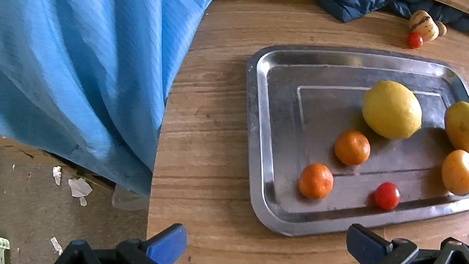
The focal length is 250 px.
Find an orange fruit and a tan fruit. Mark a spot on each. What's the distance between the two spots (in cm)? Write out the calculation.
Orange fruit: pixel (315, 181), depth ≈ 19.9 cm
Tan fruit: pixel (461, 174), depth ≈ 19.1 cm
Difference across the image ≈ 14.9 cm
Depth difference = 19.9 - 19.1 = 0.8 cm
Total distance = √(difference across the image² + depth difference²) = √(14.9² + 0.8²) = 14.9 cm
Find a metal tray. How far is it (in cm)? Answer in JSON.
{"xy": [304, 93], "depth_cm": 25.7}
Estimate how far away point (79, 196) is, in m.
0.913
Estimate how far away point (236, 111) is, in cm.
24.9
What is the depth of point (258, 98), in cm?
23.6
